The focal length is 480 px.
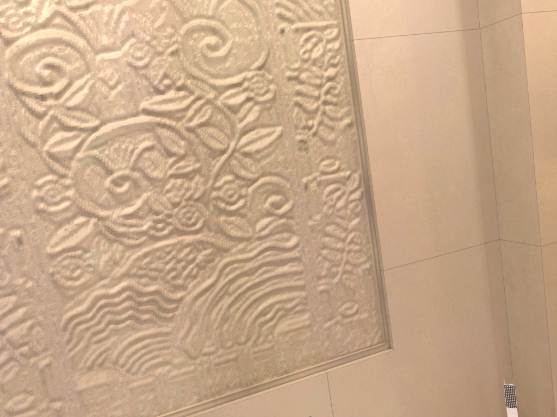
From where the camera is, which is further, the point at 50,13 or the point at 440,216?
the point at 440,216

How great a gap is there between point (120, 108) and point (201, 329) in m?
0.58

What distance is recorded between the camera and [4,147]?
1.05 m

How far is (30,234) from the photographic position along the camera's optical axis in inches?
42.4

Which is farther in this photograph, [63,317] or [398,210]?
[398,210]

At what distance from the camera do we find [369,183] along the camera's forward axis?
4.42 feet

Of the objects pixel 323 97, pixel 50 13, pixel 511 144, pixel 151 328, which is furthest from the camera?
pixel 511 144

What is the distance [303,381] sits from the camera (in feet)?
4.29

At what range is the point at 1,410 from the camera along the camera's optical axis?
42.7 inches

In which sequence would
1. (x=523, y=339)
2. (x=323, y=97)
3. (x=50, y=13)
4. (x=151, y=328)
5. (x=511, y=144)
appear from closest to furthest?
(x=50, y=13)
(x=151, y=328)
(x=323, y=97)
(x=511, y=144)
(x=523, y=339)

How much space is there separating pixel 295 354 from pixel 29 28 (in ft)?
3.37

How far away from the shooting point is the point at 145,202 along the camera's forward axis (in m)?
1.16

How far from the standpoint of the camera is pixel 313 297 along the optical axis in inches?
52.3

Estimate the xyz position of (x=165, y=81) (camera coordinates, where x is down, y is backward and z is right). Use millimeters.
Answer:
(-304, -1155, -272)

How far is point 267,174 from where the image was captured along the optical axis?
49.6 inches

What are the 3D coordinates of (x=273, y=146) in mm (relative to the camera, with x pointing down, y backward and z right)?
(-162, -1256, -12)

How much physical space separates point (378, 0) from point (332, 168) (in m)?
0.47

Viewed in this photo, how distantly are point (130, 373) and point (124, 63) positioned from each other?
74 cm

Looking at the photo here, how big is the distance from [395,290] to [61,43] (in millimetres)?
1062

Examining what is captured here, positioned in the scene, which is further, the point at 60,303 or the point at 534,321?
the point at 534,321

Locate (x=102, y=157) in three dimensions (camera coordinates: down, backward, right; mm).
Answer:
(-118, -1117, -408)

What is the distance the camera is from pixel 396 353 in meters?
1.40

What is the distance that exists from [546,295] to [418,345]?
0.39 m
